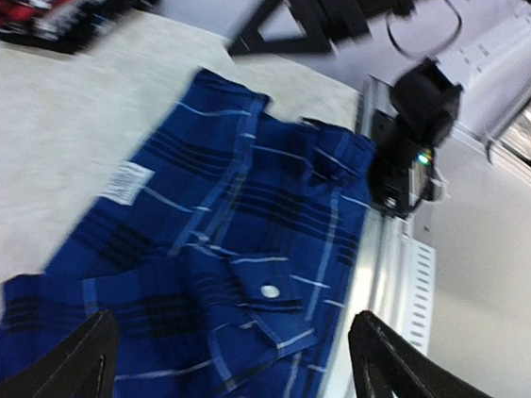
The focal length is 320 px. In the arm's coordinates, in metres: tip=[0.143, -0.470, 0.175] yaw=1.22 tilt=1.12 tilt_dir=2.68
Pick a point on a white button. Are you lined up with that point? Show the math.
White button: pixel (271, 291)
Where the gripper would land if it went straight down: (191, 359)
Offset right in the picture ≈ 0.065 m
Offset up in the picture ≈ 0.059 m
Picture right, in the arm's axes = (cos(yaw), sin(yaw)) = (cos(1.22), sin(1.22)) = (0.344, 0.939)
Picture up, in the arm's axes = (-sin(yaw), cos(yaw)) = (-0.939, 0.344)
Move = offset right * picture right + offset up * picture up = 0.065 * (0.344, 0.939) + 0.059 * (-0.939, 0.344) = (-0.033, 0.081) m
New position = tip + move = (0.143, -0.470) + (-0.033, 0.081) = (0.110, -0.389) m
Distance to move = sqrt((-0.033)^2 + 0.081^2) = 0.087 m
Lined up (within 0.02 m)? 0.087 >= 0.02, so no
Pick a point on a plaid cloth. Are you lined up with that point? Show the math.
Plaid cloth: pixel (217, 244)
Where the gripper would land if it went straight down: (191, 359)
Offset right in the picture ≈ 0.022 m
Offset up in the picture ≈ 0.108 m
Picture right, in the arm's axes = (cos(yaw), sin(yaw)) = (cos(1.22), sin(1.22)) = (0.344, 0.939)
Picture up, in the arm's axes = (-sin(yaw), cos(yaw)) = (-0.939, 0.344)
Move = offset right * picture right + offset up * picture up = 0.022 * (0.344, 0.939) + 0.108 * (-0.939, 0.344) = (-0.094, 0.058) m
New position = tip + move = (0.143, -0.470) + (-0.094, 0.058) = (0.049, -0.412) m
Distance to move = sqrt((-0.094)^2 + 0.058^2) = 0.110 m
Lined up (within 0.02 m)? 0.110 >= 0.02, so no
